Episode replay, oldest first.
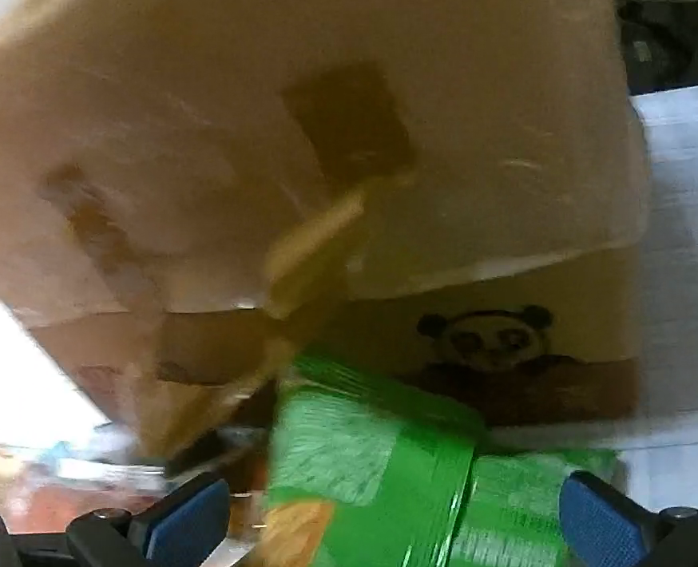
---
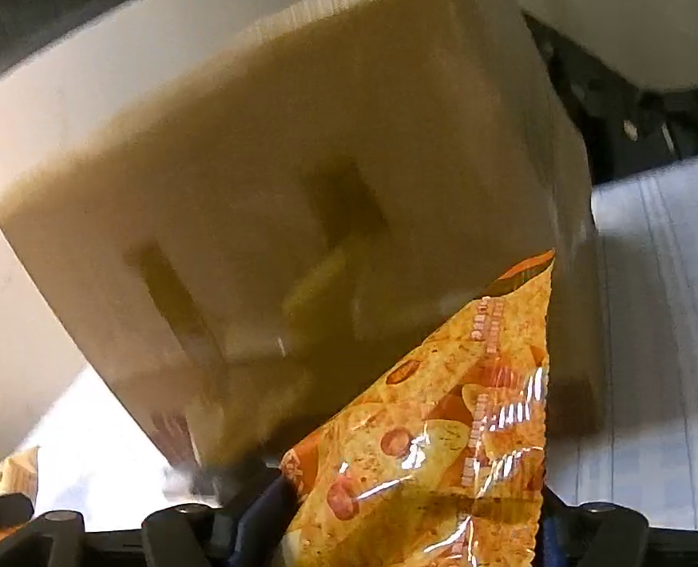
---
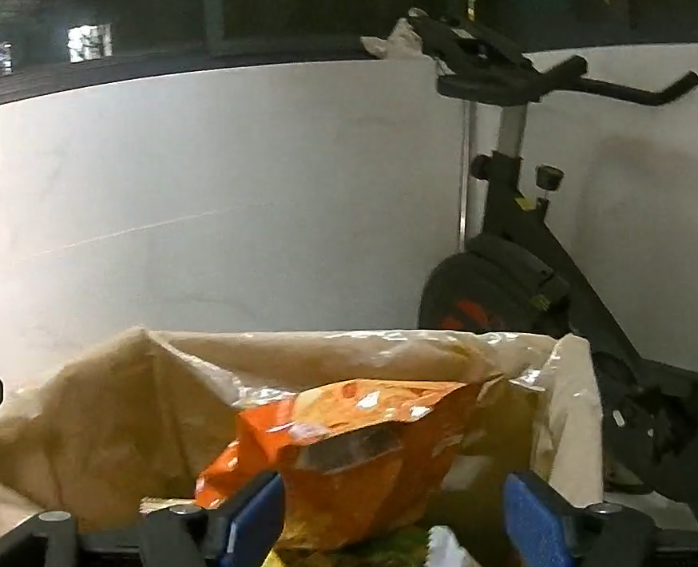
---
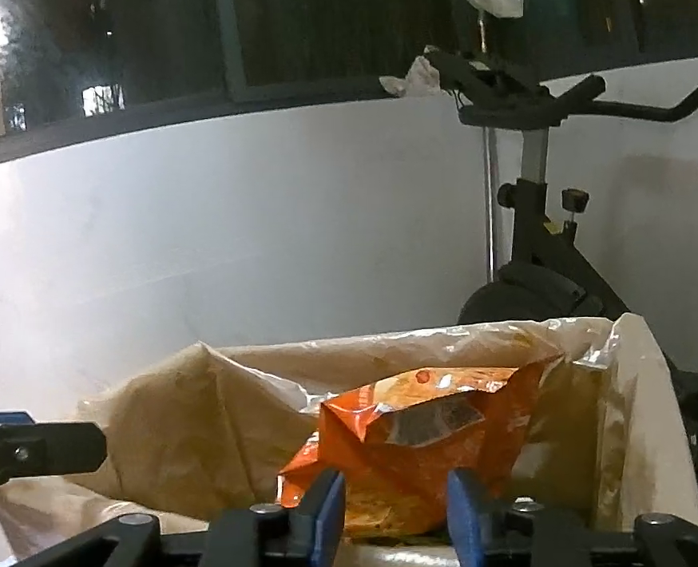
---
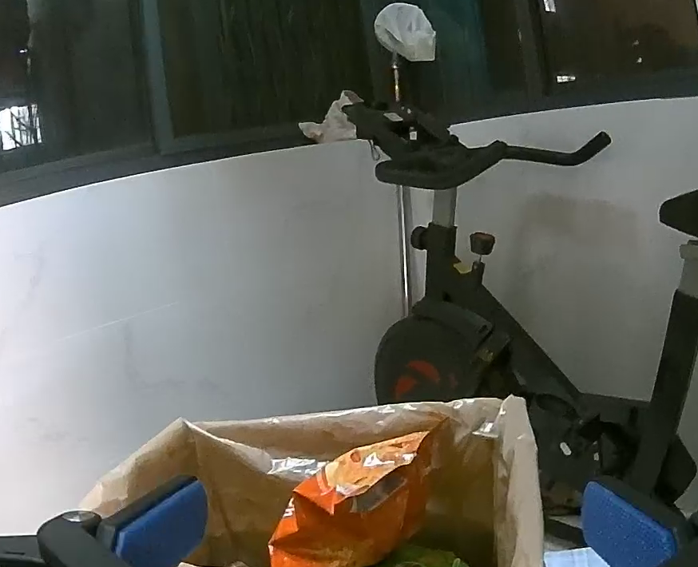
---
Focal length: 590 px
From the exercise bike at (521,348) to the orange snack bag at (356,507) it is 0.928 metres.
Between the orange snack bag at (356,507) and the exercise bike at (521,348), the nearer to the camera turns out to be the orange snack bag.
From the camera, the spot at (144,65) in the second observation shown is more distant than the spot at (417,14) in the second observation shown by 1.000 metres.
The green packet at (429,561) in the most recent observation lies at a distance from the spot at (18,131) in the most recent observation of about 1.321 metres.
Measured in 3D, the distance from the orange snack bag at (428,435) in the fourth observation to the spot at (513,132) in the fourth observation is 1.436 metres.
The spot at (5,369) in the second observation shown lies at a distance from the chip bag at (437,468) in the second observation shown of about 1.244 metres.
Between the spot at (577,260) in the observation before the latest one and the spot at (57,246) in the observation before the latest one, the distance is 1.007 metres.
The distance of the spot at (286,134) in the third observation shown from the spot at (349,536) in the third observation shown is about 1.161 metres.
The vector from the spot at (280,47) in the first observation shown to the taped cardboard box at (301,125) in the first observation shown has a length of 0.025 metres.
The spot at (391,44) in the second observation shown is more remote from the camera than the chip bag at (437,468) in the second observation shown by 0.091 metres.
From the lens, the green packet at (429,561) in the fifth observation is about 0.384 metres away.
